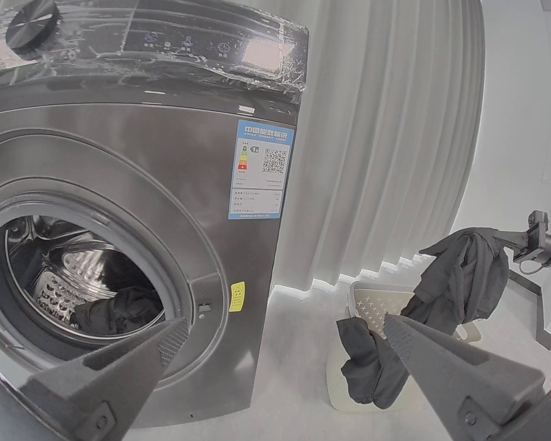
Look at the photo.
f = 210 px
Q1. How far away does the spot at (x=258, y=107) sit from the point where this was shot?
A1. 19.8cm.

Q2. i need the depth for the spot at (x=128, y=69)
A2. 13.2cm.

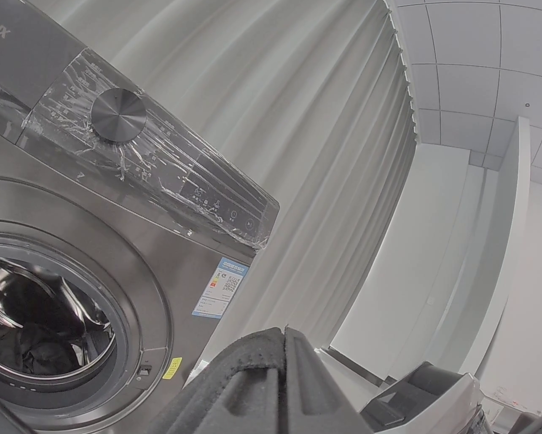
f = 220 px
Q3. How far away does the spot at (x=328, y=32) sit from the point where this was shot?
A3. 94.0cm.

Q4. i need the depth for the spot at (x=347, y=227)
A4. 155.6cm.

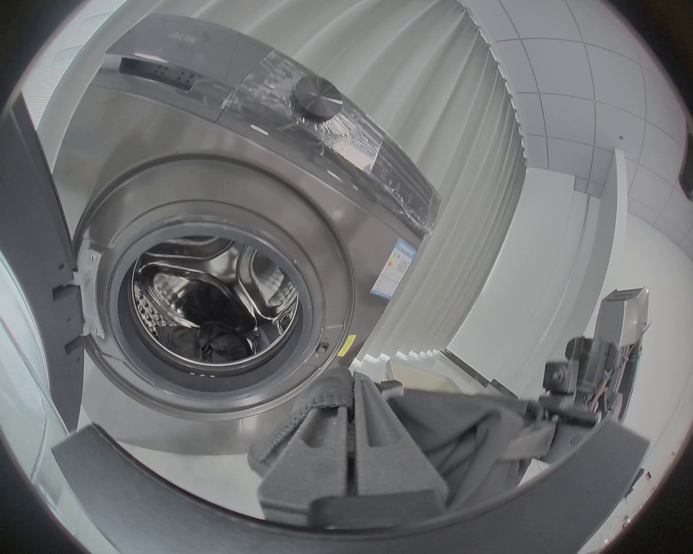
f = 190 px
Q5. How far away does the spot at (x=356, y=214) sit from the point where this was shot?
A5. 25.5cm.

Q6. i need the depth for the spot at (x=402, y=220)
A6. 29.7cm.

